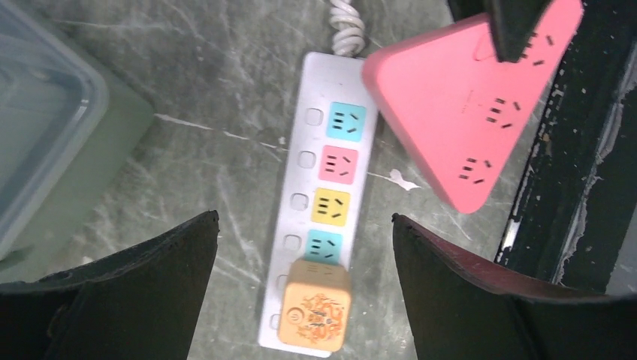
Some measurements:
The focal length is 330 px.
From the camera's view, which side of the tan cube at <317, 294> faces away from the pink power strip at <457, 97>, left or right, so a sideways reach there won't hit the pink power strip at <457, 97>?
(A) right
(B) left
B
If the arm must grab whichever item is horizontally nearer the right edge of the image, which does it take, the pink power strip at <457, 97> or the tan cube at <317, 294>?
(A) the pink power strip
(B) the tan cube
A
